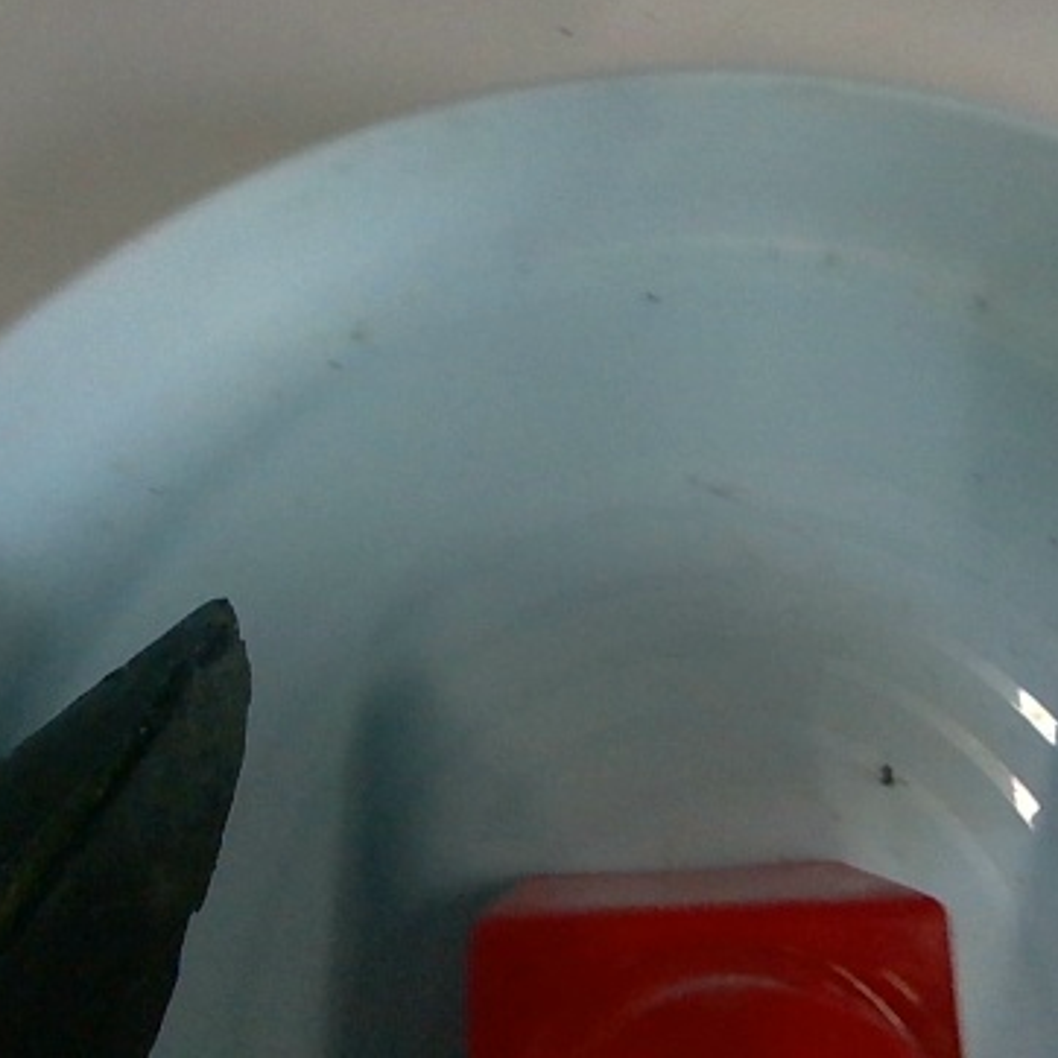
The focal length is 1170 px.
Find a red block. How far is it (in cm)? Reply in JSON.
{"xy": [717, 965], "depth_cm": 8.4}
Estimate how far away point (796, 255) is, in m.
0.130
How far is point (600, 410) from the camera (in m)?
0.124
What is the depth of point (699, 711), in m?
0.114
